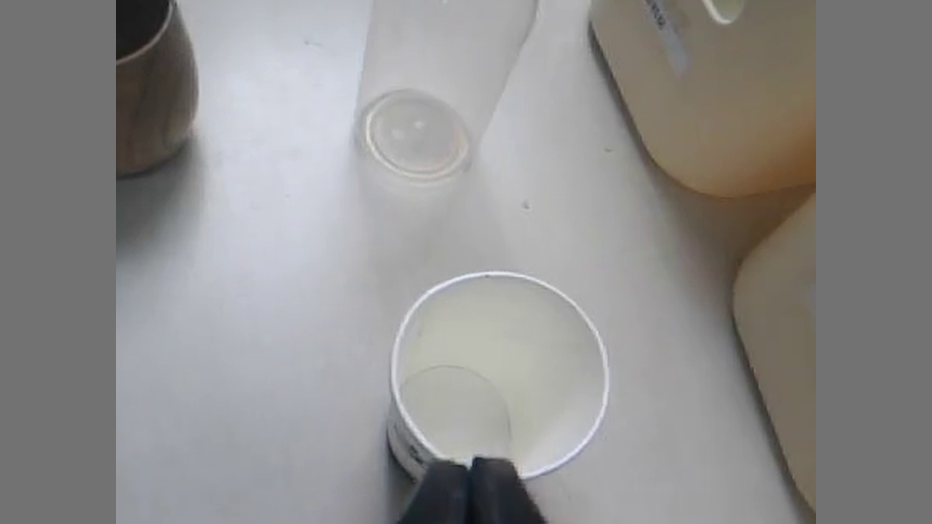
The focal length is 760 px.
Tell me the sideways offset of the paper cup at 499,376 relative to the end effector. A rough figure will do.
13 mm right, approximately.

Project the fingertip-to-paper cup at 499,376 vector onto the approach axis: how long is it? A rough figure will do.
195 mm from the fingertips.

